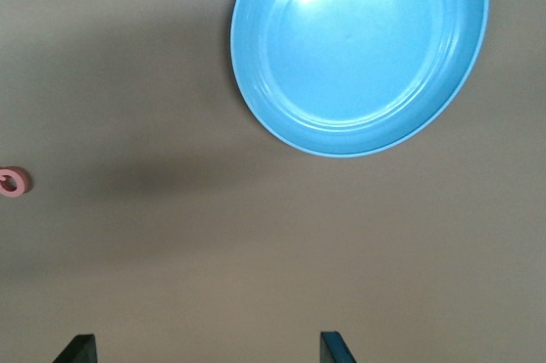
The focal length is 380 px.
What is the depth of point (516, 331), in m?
0.48
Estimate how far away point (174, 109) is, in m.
0.35
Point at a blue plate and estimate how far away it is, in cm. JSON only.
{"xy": [353, 54], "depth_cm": 32.1}
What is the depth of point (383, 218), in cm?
40.3
